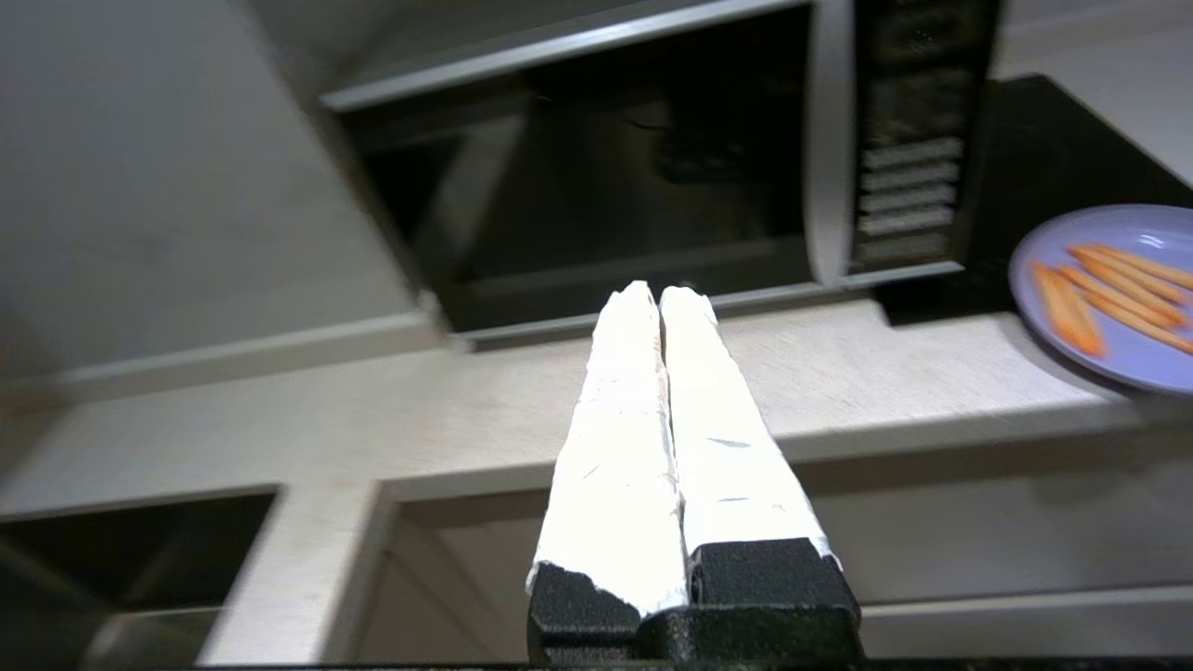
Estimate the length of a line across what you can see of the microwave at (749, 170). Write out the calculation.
Real size ≈ 50.8 cm
Endpoints: (359, 170), (977, 170)
Size in pixels = 977 - 359 = 618 px
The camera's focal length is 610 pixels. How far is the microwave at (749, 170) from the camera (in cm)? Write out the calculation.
Depth = focal length * real size / size in pixels = 610 * 50.8 / 618 = 50.1 cm
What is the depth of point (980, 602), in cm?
67.2
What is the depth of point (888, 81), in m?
0.429
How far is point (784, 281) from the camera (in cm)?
56.5
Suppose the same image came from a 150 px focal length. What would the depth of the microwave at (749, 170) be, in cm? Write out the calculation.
Depth = focal length * real size / size in pixels = 150 * 50.8 / 618 = 12.3 cm
